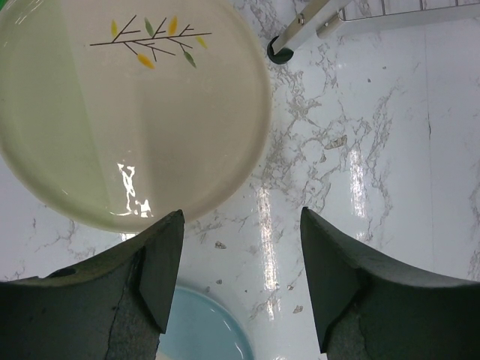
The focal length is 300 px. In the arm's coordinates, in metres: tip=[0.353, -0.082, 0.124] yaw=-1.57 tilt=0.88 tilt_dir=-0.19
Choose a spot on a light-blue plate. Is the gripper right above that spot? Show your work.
Light-blue plate: at (202, 330)
Spot straight below the gripper: (213, 200)
Gap right in the image ≈ -0.009 m
Gap up in the image ≈ -0.117 m
Image right, in the arm's axes = (cos(yaw), sin(yaw)) = (cos(-1.57), sin(-1.57)) = (0.001, -1.000)
Image up, in the arm's axes = (-sin(yaw), cos(yaw)) = (1.000, 0.001)
Move = gap right × image right + gap up × image up = -0.009 × (0.001, -1.000) + (-0.117) × (1.000, 0.001) = (-0.117, 0.009) m
New position = tip + move = (0.353, -0.082) + (-0.117, 0.009) = (0.236, -0.073) m
Distance to move = √((-0.117)² + 0.009²) = 0.117 m
Lined up (within 0.02 m)? 0.117 ≥ 0.02, so no
